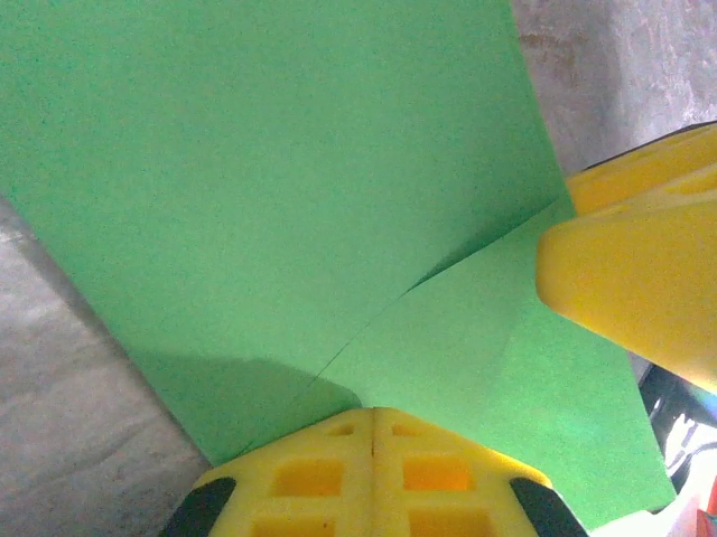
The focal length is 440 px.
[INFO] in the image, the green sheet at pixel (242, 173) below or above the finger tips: Above
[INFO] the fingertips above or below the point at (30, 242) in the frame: Below
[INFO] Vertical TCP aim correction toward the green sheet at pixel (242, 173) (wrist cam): Up
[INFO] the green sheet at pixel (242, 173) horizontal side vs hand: Left
